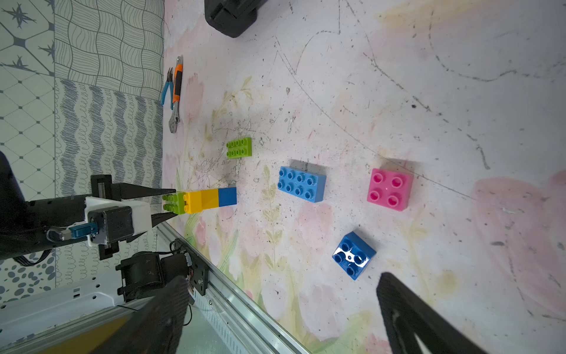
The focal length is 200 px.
- After a quarter turn clockwise, is the pink square brick at (390,185) above or below the yellow block at (193,199)?
- Below
- If the pink square brick at (390,185) and the yellow block at (193,199) swapped places, would the pink square brick at (390,185) look smaller to the camera afterward?
- Yes
- Suppose two copies of the pink square brick at (390,185) slid sideways at the same speed in opposite directions. Which way, right or left, is the one that exits the photo first going?
- Right
- One statement says the yellow block at (193,199) is right of the image centre; another says it is left. Which should be rejected, the first or the second?
- The first
